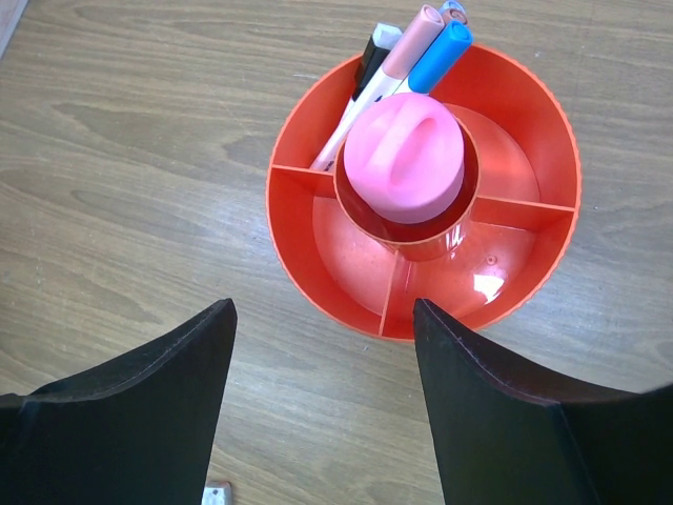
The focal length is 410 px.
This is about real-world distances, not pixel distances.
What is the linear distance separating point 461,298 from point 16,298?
0.396 metres

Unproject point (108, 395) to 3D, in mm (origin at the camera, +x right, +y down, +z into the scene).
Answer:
(-39, 24, 69)

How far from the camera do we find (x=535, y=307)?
266 millimetres

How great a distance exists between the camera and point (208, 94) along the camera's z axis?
343 mm

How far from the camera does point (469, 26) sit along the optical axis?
29.2 centimetres

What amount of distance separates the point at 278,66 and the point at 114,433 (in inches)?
12.43

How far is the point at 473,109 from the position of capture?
0.828ft

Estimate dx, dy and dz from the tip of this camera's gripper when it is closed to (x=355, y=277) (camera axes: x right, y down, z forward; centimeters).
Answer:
(1.7, -0.5, 11.8)

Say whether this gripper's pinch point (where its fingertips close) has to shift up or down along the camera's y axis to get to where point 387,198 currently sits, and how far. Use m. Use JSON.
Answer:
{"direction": "up", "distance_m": 0.039}

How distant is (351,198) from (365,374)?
156mm

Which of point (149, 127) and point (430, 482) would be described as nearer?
point (430, 482)

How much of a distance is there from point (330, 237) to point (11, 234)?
1.078 ft

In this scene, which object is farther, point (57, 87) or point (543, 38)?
point (57, 87)

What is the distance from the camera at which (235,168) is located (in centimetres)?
33.1

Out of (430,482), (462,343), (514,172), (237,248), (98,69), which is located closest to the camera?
(462,343)

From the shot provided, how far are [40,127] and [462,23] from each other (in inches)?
15.79

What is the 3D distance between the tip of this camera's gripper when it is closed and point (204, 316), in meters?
0.042

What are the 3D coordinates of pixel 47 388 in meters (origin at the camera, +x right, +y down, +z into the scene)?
(-0.053, 0.024, 0.074)

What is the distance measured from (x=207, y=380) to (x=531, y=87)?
18.6 cm

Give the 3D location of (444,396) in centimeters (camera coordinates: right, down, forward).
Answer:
(2.7, 3.6, 10.5)

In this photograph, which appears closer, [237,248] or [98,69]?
[237,248]

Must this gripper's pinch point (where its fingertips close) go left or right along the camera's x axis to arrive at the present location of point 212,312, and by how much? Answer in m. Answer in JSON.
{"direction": "left", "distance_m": 0.033}

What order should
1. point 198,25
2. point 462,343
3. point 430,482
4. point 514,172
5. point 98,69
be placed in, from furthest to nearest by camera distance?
point 98,69 > point 198,25 > point 430,482 > point 514,172 > point 462,343

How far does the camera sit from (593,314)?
0.257 metres

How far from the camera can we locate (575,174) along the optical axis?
17.9 centimetres

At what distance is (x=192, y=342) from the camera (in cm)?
10.6

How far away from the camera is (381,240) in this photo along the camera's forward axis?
0.573 feet
